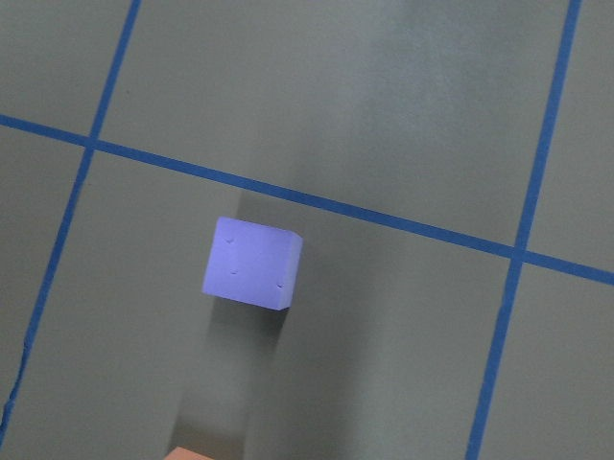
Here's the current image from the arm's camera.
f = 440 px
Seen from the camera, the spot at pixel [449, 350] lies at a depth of 0.371 meters.
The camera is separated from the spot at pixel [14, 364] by 0.411 meters.
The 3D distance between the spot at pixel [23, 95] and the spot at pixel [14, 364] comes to 0.262 meters.
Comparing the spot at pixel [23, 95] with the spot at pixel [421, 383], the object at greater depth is the spot at pixel [23, 95].
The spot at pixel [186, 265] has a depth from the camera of 0.403 meters.
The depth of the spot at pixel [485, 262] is 0.376 meters.
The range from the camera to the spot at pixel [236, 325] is 0.392 meters.
